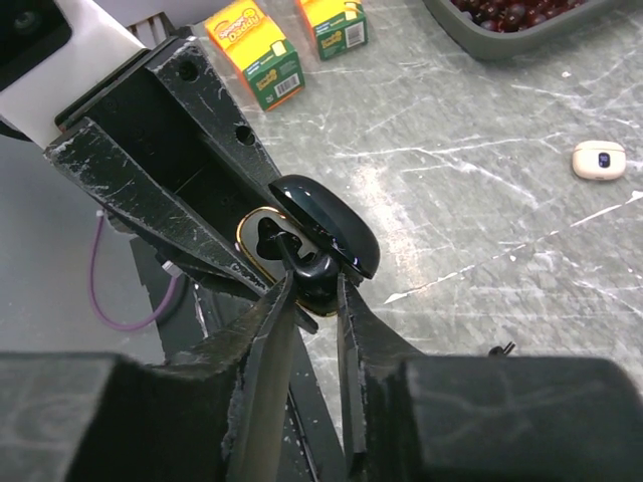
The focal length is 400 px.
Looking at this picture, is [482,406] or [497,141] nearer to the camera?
[482,406]

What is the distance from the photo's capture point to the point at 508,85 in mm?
507

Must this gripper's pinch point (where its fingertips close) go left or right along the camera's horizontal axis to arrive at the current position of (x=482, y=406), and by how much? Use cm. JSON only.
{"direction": "right", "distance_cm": 1.7}

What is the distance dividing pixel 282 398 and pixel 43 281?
528 mm

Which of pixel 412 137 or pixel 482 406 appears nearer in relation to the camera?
pixel 482 406

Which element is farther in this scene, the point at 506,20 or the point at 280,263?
the point at 506,20

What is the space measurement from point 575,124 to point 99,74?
51.5 cm

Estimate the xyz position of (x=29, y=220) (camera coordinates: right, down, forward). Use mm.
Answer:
(-412, -25, 537)

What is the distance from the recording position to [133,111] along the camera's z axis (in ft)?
0.53

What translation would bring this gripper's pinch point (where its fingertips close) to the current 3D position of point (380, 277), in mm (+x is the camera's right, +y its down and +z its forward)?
(65, 27, 308)

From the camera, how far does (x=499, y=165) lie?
0.48 meters

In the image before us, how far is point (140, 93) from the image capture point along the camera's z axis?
159 millimetres

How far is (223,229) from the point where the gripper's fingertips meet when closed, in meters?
0.07

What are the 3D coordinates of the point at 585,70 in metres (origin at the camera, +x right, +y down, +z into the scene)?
(0.328, -0.215, 0.499)

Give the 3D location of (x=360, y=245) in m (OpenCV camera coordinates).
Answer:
(0.012, 0.003, 0.147)

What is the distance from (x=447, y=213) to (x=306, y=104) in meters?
0.24

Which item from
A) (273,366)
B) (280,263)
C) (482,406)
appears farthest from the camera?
(280,263)

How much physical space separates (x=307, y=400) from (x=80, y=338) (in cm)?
28.9

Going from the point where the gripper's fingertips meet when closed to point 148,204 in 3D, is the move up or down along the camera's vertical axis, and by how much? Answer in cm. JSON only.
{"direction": "up", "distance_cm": 3.2}

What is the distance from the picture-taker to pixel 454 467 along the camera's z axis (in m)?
0.03

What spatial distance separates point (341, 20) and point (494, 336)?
0.43 meters

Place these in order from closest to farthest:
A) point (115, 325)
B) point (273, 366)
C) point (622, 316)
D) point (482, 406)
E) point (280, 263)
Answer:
point (482, 406)
point (273, 366)
point (280, 263)
point (622, 316)
point (115, 325)

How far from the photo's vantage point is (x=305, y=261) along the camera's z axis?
0.520ft

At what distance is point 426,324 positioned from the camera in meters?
0.44

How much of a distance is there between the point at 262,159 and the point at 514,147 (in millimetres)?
410

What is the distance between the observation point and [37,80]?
14.8cm

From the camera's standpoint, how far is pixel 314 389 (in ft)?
1.42
